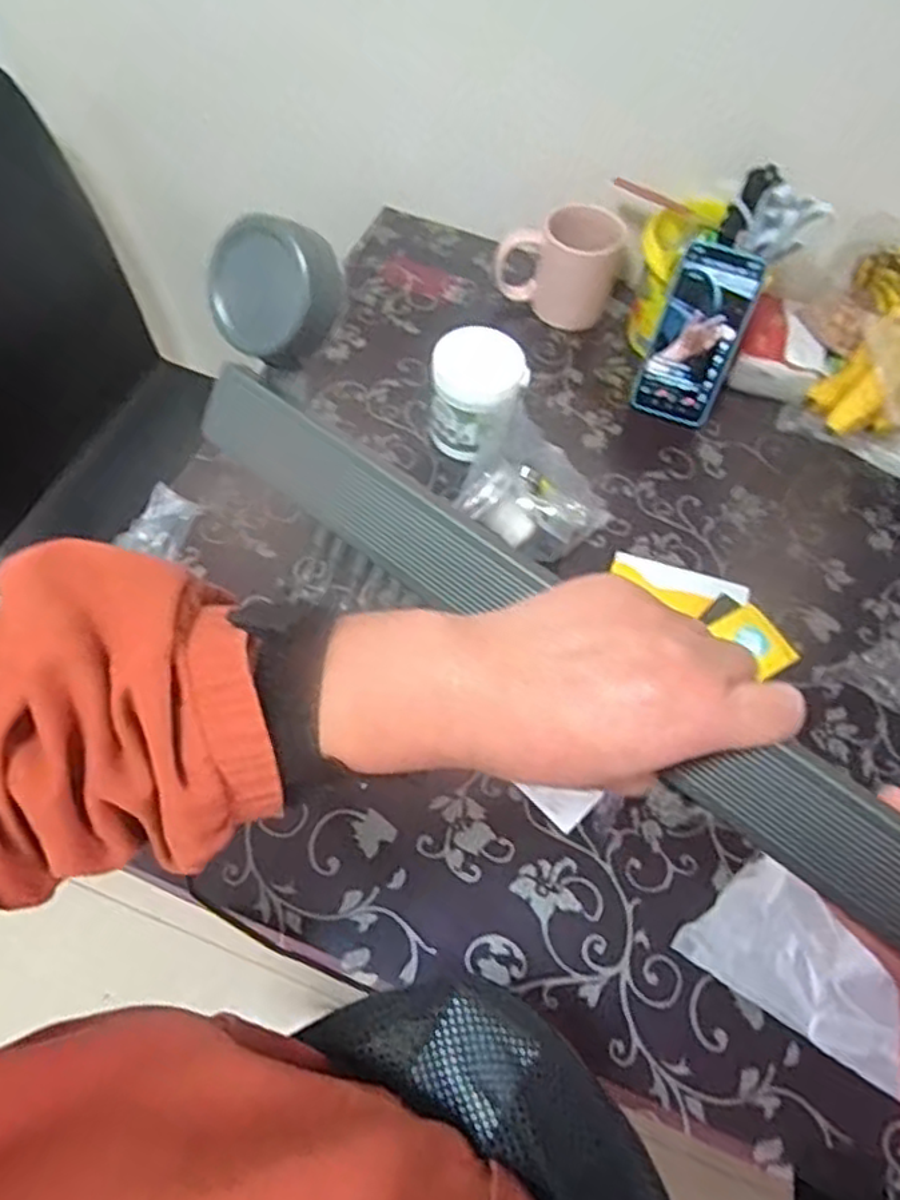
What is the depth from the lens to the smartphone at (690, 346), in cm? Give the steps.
Edges: (730, 247), (666, 421)
Actual size across the view ~ 18.7 cm
Apparent size = sqrt((730 - 666)**2 + (421 - 247)**2) = 185 px
Focal length ~ 800 px
Distance = focal length * actual size / apparent size = 800 * 18.7 / 185 = 80.9 cm
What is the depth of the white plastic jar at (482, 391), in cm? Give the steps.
Edges: (470, 325), (470, 463)
Actual size across the view ~ 13.2 cm
Apparent size = 463 - 325 = 138 px
Distance = focal length * actual size / apparent size = 800 * 13.2 / 138 = 76.5 cm
